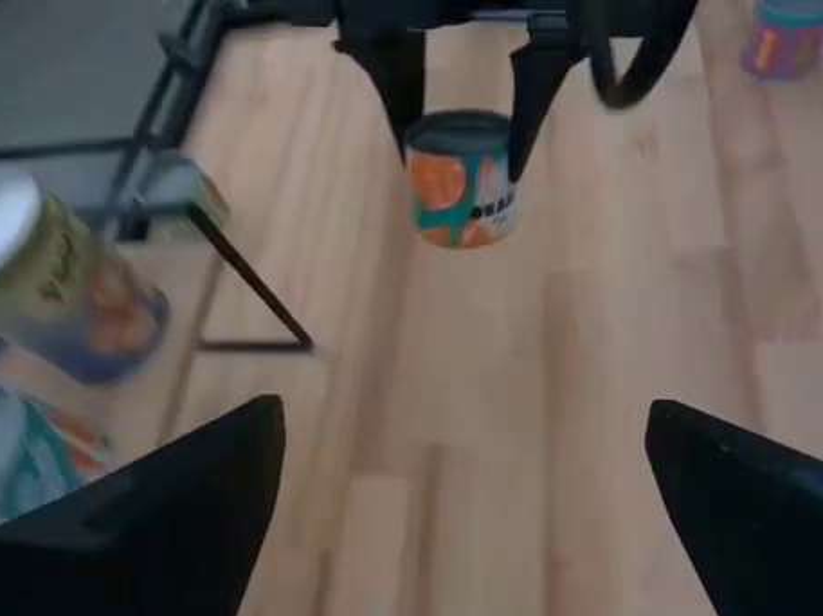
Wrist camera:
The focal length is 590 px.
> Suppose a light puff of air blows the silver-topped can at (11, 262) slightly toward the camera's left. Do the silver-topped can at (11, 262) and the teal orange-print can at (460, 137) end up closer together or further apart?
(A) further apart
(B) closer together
A
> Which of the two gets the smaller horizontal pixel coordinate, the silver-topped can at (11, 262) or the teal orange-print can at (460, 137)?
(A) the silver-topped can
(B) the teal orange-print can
A
